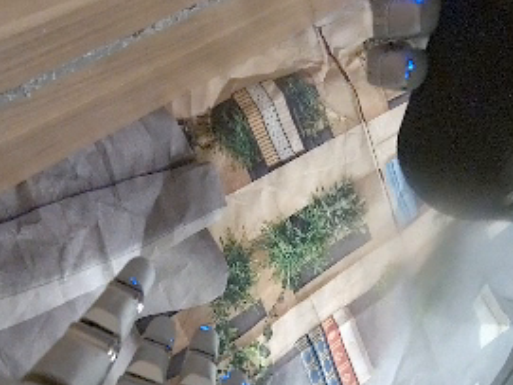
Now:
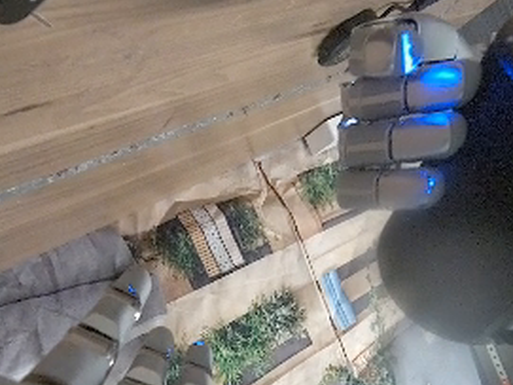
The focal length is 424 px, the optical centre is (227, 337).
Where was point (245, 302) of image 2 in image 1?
[303, 194]
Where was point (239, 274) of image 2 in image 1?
[298, 162]
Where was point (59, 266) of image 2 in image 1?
[114, 155]
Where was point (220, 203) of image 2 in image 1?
[278, 80]
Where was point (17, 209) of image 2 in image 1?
[88, 82]
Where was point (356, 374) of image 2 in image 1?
[415, 271]
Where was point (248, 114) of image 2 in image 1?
out of view
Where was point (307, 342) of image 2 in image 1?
[367, 237]
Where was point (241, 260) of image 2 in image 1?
[300, 147]
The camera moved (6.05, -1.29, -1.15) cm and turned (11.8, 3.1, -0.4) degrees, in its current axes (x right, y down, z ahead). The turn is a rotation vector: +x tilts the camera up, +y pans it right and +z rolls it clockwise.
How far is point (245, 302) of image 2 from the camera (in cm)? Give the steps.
Same point in image 1: (303, 194)
Lens distortion: small, but non-square pixels can throw off triangulation
Estimated depth ≈ 77.7 cm
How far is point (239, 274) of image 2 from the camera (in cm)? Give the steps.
Same point in image 1: (298, 162)
Lens distortion: small, but non-square pixels can throw off triangulation
Estimated depth ≈ 77.9 cm
